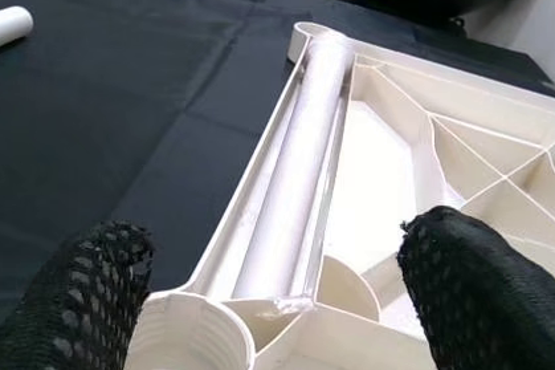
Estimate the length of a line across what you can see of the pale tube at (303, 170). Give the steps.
Physical span ≈ 2.8 cm
Edges: (276, 162), (319, 175)
Span in pixels = √((319 − 276)² + (175 − 162)²) = 45 px
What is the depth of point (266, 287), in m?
0.232
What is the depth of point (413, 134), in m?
0.449
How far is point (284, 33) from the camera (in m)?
0.656
